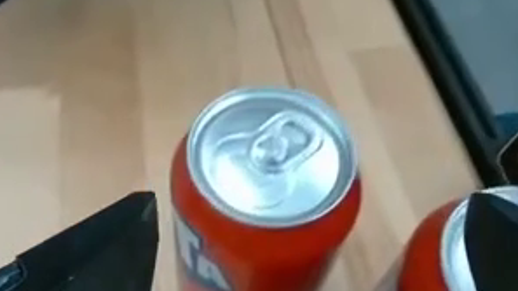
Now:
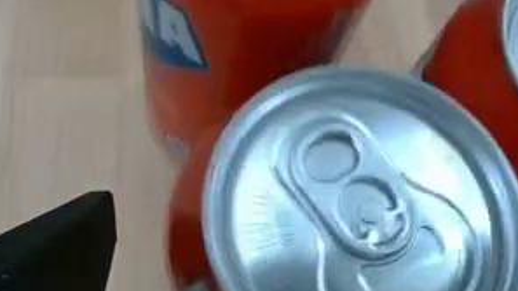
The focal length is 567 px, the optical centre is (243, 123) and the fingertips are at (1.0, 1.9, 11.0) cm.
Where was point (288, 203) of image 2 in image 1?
out of view
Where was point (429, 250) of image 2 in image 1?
out of view
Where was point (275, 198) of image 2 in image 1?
out of view
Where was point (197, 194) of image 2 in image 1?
out of view
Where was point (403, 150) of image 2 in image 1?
out of view
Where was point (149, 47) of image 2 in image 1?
[186, 275]
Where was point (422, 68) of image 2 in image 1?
[394, 280]
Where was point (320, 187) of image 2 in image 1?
out of view
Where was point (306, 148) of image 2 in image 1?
out of view
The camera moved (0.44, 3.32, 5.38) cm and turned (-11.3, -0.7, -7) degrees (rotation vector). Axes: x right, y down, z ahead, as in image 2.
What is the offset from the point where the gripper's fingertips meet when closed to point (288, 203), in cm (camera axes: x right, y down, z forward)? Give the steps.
In image 1: out of view, so can't triangulate
Depth by eye ~ 9.0 cm
Right of the camera = (x - centre x) * depth / focal length = (288 - 243) * 9.0 / 567 = 0.7 cm
Down from the camera = (y - centre y) * depth / focal length = (203 - 123) * 9.0 / 567 = 1.3 cm
Offset = (right, down, depth) - fingertips = (0.7, 1.3, 9.0) - (1.0, 1.9, 11.0) = (-0.3, -0.6, -2.0) cm
If I closed now, would that point be between the fingertips? maybe
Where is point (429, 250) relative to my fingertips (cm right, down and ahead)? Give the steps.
In image 1: out of view, so can't triangulate
Depth by eye ~ 9.0 cm
Right of the camera = (x - centre x) * depth / focal length = (429 - 243) * 9.0 / 567 = 3.0 cm
Down from the camera = (y - centre y) * depth / focal length = (250 - 123) * 9.0 / 567 = 2.0 cm
Offset = (right, down, depth) - fingertips = (3.0, 2.0, 9.0) - (1.0, 1.9, 11.0) = (2.0, 0.1, -2.0) cm
If I closed now, would that point be between the fingertips? yes
